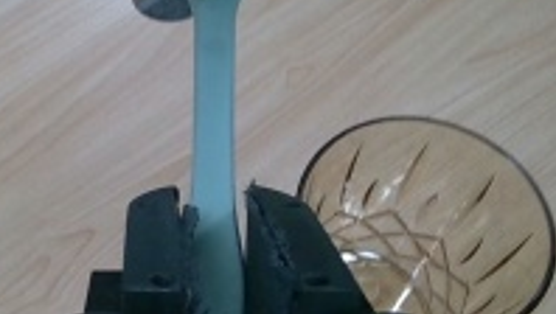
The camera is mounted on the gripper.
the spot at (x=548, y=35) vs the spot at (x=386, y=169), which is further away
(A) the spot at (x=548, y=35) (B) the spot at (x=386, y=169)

A

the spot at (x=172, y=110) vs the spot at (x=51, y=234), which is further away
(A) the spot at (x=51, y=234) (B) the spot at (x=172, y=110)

B

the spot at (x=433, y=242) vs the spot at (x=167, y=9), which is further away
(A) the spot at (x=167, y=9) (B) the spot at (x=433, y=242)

A

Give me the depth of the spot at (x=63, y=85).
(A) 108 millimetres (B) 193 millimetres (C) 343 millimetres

C

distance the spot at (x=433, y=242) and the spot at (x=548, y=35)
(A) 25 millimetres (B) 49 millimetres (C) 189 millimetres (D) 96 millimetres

C

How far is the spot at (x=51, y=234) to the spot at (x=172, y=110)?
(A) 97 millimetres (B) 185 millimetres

A

